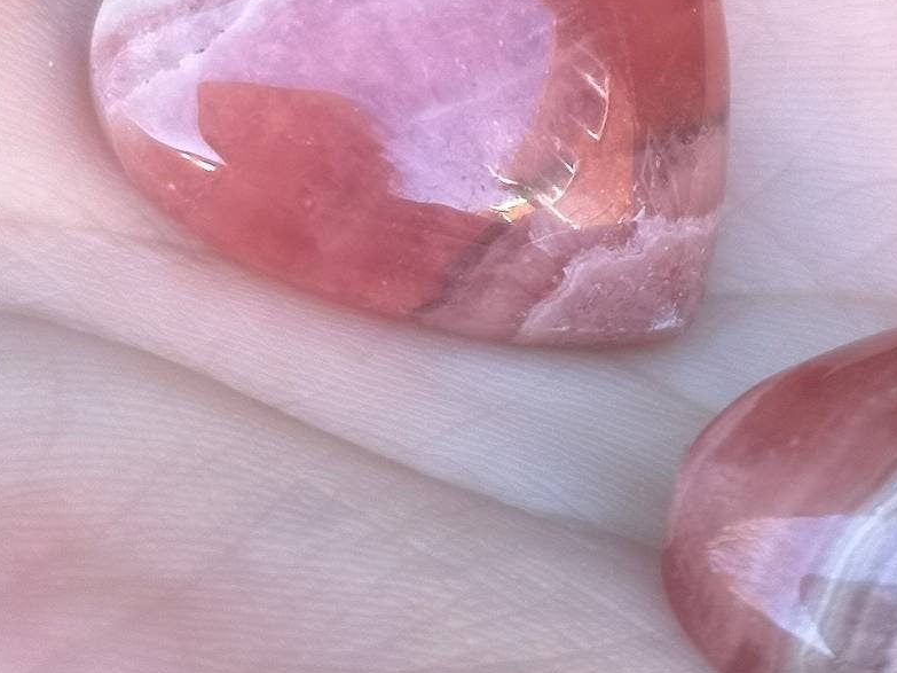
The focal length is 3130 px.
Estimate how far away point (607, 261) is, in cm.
11.7
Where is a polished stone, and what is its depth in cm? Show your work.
Location: (443, 69)
Endpoints: (99, 101), (720, 51)
Size in the image = sqrt((720 - 99)^2 + (101 - 51)^2) = 623 px
Physical size ≈ 2.3 cm
Depth = focal length * physical size / size in the image = 3130 * 2.3 / 623 = 11.6 cm
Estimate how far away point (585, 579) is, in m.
0.109
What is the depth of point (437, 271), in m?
0.116
